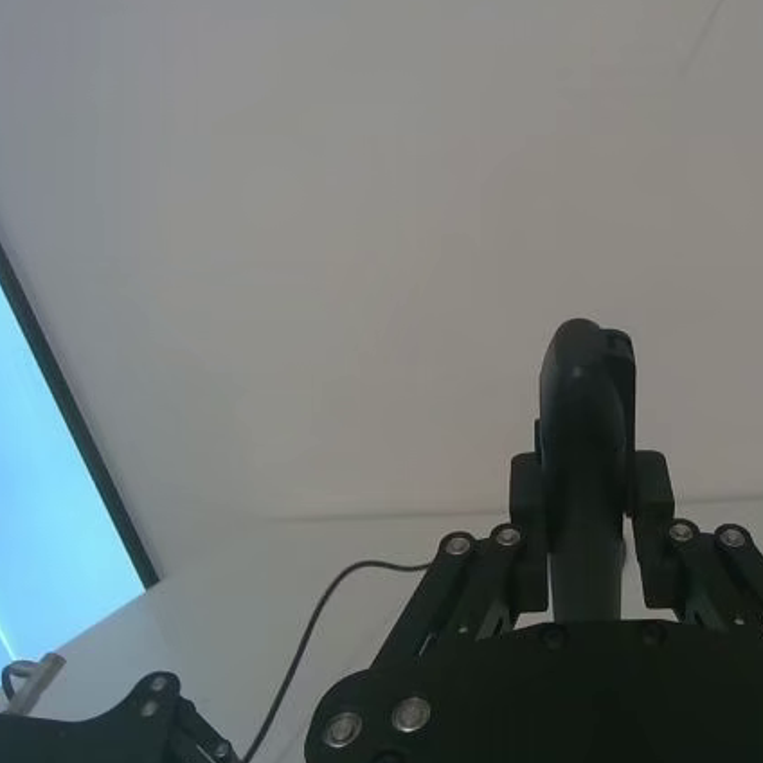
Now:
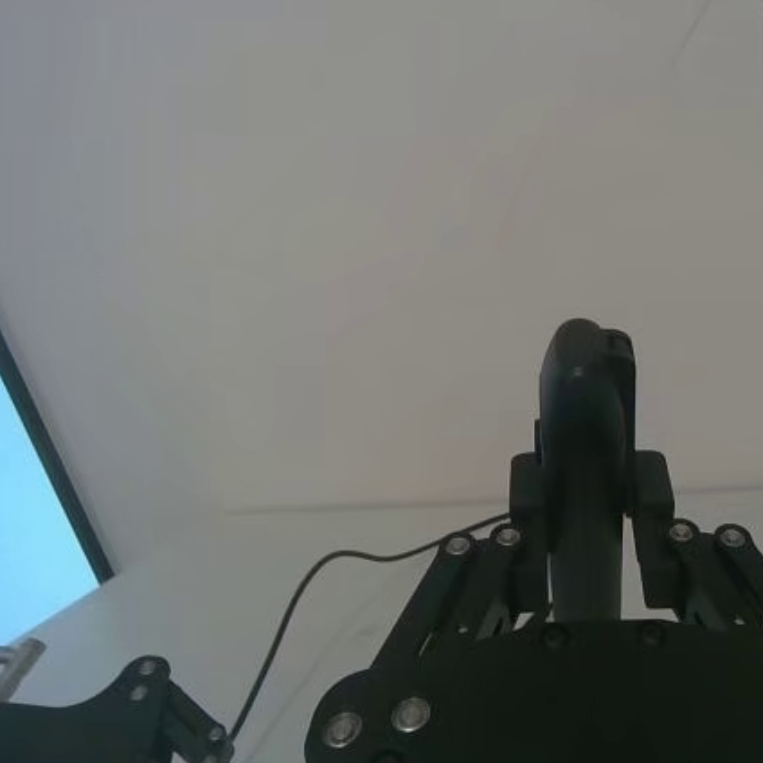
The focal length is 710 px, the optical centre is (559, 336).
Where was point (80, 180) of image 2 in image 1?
[115, 199]
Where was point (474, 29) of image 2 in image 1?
[486, 40]
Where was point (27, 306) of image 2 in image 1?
[71, 321]
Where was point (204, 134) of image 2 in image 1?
[229, 151]
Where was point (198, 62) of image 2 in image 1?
[222, 81]
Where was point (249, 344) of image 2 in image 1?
[277, 356]
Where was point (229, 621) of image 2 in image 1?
[257, 629]
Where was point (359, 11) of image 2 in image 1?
[373, 26]
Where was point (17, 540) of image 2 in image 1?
[67, 546]
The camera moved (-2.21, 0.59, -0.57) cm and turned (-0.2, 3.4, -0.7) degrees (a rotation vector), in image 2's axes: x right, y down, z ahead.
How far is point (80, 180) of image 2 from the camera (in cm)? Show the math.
Match in image 1: (115, 199)
Lens distortion: too large to triangulate
Depth ≈ 77.2 cm
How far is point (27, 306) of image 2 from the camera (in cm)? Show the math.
Match in image 1: (71, 321)
Lens distortion: too large to triangulate
Depth ≈ 87.3 cm
